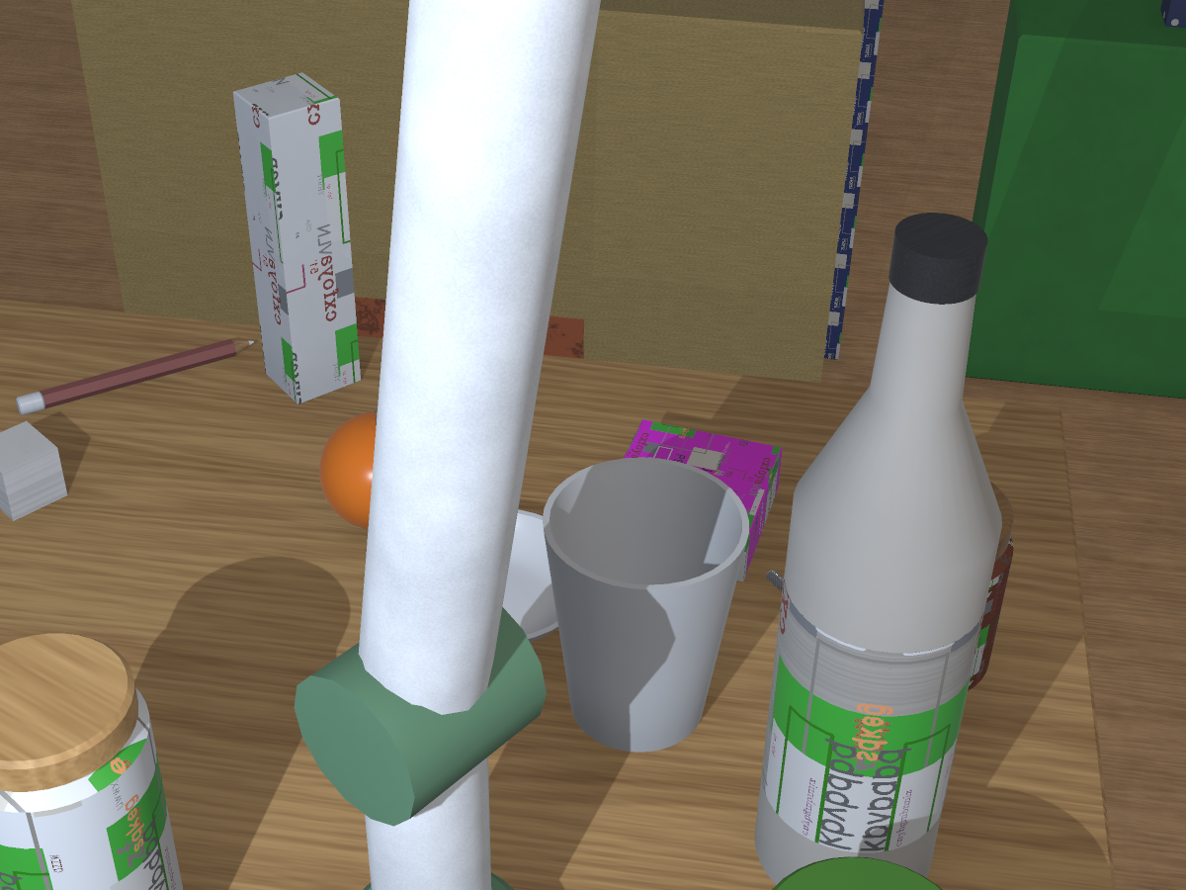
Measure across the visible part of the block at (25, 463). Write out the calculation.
True span ≈ 4.6 cm
Endpoints: (17, 425), (35, 509)
Span in pixels = √((35 − 17)² + (509 − 425)²) = 86 px
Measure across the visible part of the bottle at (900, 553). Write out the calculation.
True span ≈ 7.3 cm
Endpoints: (789, 540), (993, 564)
Span in pixels = √((993 − 789)² + (564 − 540)²) = 205 px
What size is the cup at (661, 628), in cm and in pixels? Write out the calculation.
True span ≈ 13.0 cm
Endpoints: (635, 458), (679, 740)
Span in pixels = √((679 − 635)² + (740 − 458)²) = 285 px
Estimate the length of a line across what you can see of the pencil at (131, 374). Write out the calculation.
True span ≈ 14.1 cm
Endpoints: (17, 406), (253, 342)
Span in pixels = √((253 − 17)² + (406 − 342)²) = 245 px
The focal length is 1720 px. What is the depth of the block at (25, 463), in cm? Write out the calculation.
Distance = focal length × true span ÷ span in pixels = 1720 × 4.6 ÷ 86 = 92.0 cm
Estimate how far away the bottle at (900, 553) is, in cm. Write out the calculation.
Distance = focal length × true span ÷ span in pixels = 1720 × 7.3 ÷ 205 = 61.2 cm
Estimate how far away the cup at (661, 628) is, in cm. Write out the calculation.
Distance = focal length × true span ÷ span in pixels = 1720 × 13.0 ÷ 285 = 78.5 cm
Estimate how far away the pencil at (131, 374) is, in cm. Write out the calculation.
Distance = focal length × true span ÷ span in pixels = 1720 × 14.1 ÷ 245 = 99.0 cm
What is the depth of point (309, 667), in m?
0.82
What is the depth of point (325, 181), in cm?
92.4
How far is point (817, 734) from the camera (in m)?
0.66
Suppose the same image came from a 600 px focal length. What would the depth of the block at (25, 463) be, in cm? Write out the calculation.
Distance = focal length × true span ÷ span in pixels = 600 × 4.6 ÷ 86 = 32.1 cm
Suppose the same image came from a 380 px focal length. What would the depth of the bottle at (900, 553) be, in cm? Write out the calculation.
Distance = focal length × true span ÷ span in pixels = 380 × 7.3 ÷ 205 = 13.5 cm
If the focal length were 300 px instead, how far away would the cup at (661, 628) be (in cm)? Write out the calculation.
Distance = focal length × true span ÷ span in pixels = 300 × 13.0 ÷ 285 = 13.7 cm
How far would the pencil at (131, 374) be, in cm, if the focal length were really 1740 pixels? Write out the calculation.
Distance = focal length × true span ÷ span in pixels = 1740 × 14.1 ÷ 245 = 100.1 cm
